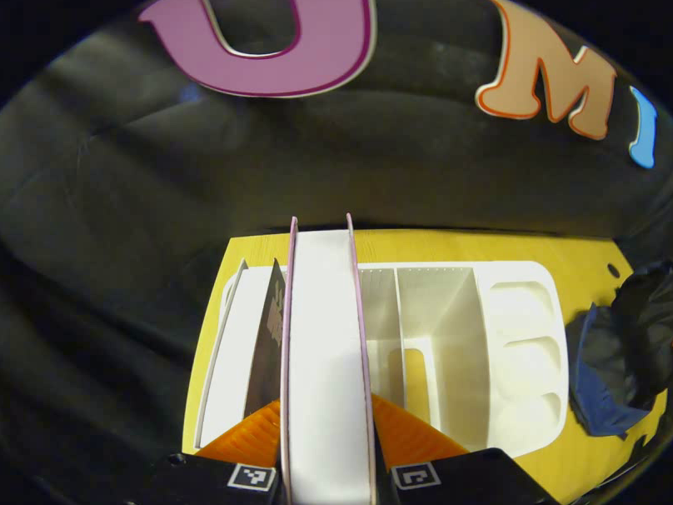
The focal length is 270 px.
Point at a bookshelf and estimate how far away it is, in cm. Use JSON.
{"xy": [514, 348], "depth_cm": 22.3}
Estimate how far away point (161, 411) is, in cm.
50.4
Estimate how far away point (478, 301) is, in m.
0.25
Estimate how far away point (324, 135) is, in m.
0.29
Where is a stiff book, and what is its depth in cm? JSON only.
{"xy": [327, 357], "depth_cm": 12.4}
